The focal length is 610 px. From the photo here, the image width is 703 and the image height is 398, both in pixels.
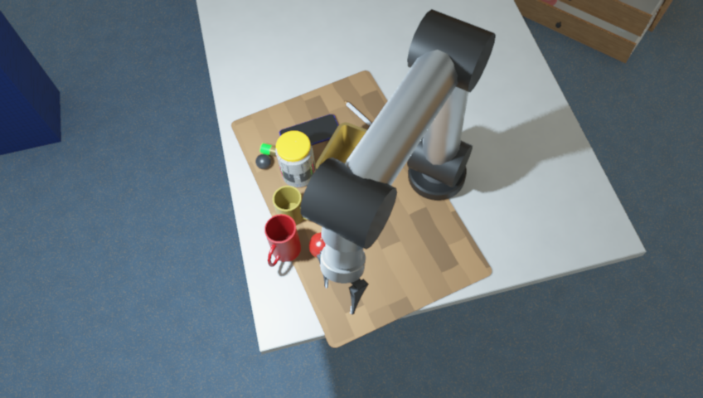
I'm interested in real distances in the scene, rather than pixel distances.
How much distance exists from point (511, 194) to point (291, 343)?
62.6 cm

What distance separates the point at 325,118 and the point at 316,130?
1.75 inches

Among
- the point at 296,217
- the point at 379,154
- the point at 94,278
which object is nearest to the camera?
the point at 379,154

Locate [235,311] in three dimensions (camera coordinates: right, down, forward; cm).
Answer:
(-44.2, 42.9, 232.8)

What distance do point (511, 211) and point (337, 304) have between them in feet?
1.53

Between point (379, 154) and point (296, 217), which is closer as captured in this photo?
point (379, 154)

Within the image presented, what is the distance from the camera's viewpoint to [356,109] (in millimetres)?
1584

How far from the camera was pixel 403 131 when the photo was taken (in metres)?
0.96

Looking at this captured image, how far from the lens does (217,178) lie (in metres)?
2.61

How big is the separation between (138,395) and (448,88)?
1752 mm

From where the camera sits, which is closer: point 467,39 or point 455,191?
point 467,39

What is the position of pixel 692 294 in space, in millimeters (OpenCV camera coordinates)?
(1287, 361, 2297)

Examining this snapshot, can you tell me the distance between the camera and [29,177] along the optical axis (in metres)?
2.64

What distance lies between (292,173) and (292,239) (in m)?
0.18

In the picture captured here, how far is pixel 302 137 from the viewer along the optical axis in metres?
1.40

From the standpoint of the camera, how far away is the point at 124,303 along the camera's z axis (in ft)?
7.74

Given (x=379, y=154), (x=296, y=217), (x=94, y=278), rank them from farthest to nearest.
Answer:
(x=94, y=278) → (x=296, y=217) → (x=379, y=154)

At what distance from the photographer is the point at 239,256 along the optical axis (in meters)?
2.43

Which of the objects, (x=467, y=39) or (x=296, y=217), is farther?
(x=296, y=217)

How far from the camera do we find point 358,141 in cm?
150.3

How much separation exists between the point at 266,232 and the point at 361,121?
422 millimetres

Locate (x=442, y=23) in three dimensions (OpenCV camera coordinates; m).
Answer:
(0.150, -0.291, 1.009)

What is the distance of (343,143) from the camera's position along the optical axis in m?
1.53
